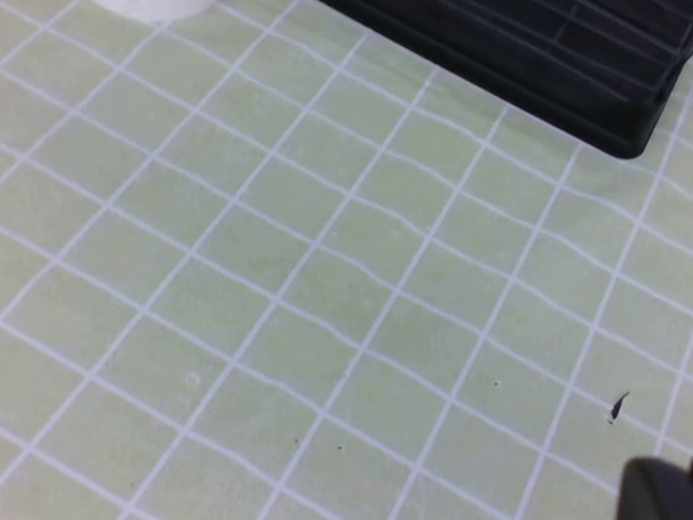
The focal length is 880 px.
Q: How far is the rack at (524,34) from me, looking through this camera?
A: 52.3 centimeters.
Q: How far is the rack at (524,34) from the spot at pixel (363,159)?
A: 13.0 centimeters.
Q: how far the spot at pixel (562,404) from the spot at pixel (76,163)
A: 26.3 centimeters.
Q: What distance is the spot at pixel (64,194) from the camera at?
A: 42.6 centimeters.
Q: So how far is the spot at pixel (366,296) from the spot at pixel (686,312)?
A: 17.3 centimeters.
